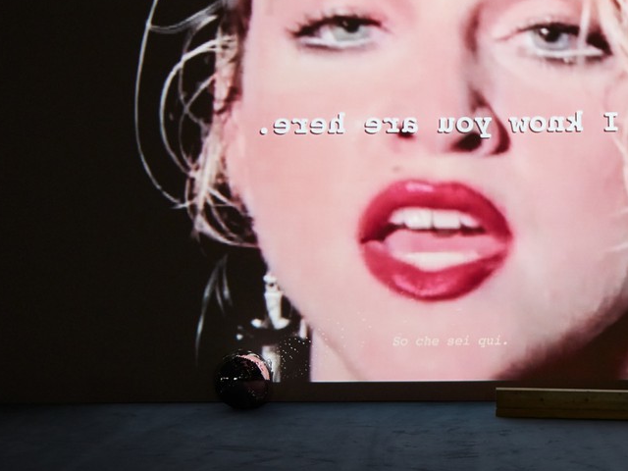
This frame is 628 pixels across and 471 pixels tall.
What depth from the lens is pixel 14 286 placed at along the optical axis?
7.27 m

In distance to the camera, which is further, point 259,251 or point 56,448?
point 259,251

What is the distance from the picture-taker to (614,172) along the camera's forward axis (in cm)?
670

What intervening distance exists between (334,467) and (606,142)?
313cm

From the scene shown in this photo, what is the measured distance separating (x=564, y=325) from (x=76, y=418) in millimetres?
3295

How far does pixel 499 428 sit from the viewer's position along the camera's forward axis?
19.6 ft

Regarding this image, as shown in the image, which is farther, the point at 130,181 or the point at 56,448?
the point at 130,181

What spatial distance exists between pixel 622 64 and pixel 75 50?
3.84 m

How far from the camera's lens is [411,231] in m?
6.89

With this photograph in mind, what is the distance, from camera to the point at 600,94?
674cm

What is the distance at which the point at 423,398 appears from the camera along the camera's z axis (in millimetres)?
6879

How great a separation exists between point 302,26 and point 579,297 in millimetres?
2705

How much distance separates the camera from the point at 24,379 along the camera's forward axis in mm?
7230

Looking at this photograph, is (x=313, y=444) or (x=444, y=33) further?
(x=444, y=33)

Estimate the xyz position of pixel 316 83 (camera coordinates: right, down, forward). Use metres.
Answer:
(0.03, -1.05, 7.02)

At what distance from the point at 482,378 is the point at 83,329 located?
280 cm

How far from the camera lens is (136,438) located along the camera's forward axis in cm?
595

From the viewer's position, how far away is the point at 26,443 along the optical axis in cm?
588

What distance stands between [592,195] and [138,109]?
3.23 metres

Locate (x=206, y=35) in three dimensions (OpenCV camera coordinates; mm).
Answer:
(-740, -1402, 7192)

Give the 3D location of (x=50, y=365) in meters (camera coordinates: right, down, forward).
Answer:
(-1.82, 0.91, 7.21)
